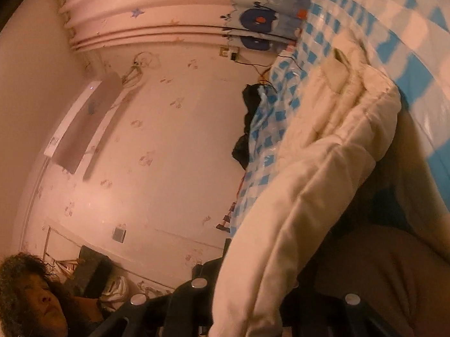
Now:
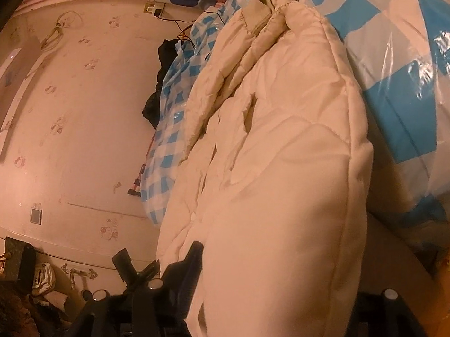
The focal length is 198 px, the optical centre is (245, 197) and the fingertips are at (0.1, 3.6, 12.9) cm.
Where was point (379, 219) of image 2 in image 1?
[442, 257]
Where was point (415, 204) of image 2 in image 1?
out of view
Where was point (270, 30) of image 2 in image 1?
[352, 91]
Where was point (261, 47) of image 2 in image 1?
[346, 106]
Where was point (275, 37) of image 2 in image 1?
[356, 96]
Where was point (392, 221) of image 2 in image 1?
out of view
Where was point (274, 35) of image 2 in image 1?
[355, 95]
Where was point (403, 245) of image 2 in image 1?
out of view
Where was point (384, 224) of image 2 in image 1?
[447, 261]
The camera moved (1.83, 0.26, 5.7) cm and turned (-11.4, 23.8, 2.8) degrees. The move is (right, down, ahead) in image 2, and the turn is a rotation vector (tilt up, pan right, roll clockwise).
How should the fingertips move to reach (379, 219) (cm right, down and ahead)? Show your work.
Match in image 1: (442, 257)
Lens distortion: too large to triangulate
Depth ≈ 16.1 cm
Right of the camera ≈ 13.2 cm
Down from the camera ≈ 2.1 cm
From the fingertips = (right, down, depth) - fingertips = (13.2, 2.1, 16.1) - (0.1, 3.6, 12.9) = (13.1, -1.5, 3.2) cm
Between the fingers? no
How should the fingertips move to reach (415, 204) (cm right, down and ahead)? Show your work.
Match in image 1: out of view, so can't triangulate
Depth ≈ 11.2 cm
Right of the camera ≈ 13.3 cm
Down from the camera ≈ 0.6 cm
From the fingertips = (right, down, depth) - fingertips = (13.3, 0.6, 11.2) - (0.1, 3.6, 12.9) = (13.2, -3.0, -1.7) cm
Between the fingers? no
